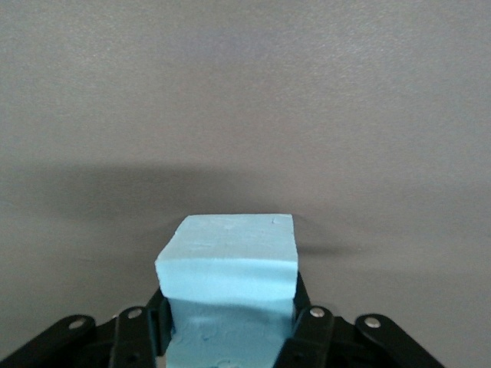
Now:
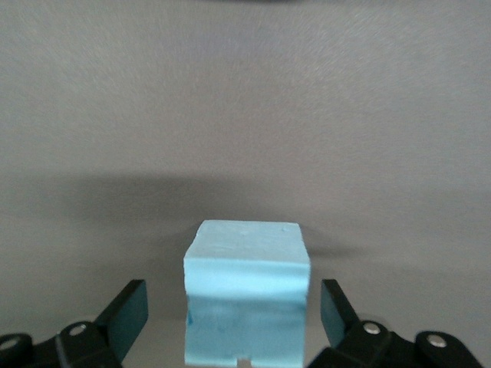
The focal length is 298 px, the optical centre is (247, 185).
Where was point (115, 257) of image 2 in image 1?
[123, 250]
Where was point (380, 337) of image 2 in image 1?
on the gripper
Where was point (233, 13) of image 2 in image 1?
out of view
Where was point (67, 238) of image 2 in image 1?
[71, 229]
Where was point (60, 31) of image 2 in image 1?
out of view
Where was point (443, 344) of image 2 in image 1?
on the gripper
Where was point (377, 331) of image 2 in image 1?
on the gripper
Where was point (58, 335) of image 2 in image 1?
on the gripper
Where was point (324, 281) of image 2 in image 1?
on the gripper
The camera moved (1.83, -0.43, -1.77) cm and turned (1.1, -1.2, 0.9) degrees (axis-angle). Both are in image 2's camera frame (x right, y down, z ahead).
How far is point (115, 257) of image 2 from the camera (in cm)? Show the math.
Same point in image 1: (123, 250)
Lens distortion: small
Without the rotation = (123, 250) rotated by (-1.1, 1.2, -0.9) degrees = (131, 257)
Parallax in x = 131 - 115 = 16 px
Pixels from centre = 131 - 247 = -116 px
Depth = (focal length × move right - pixels from centre × move ahead) / parallax = (298 × 1.83 - (-116) × (-1.77)) / 16 = (545.34 - 205.32) / 16 = 340.02 / 16 = 21.3 cm
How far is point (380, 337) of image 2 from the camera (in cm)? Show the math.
Same point in image 1: it moves with the camera, so can't triangulate
Estimated depth ≈ 9.9 cm
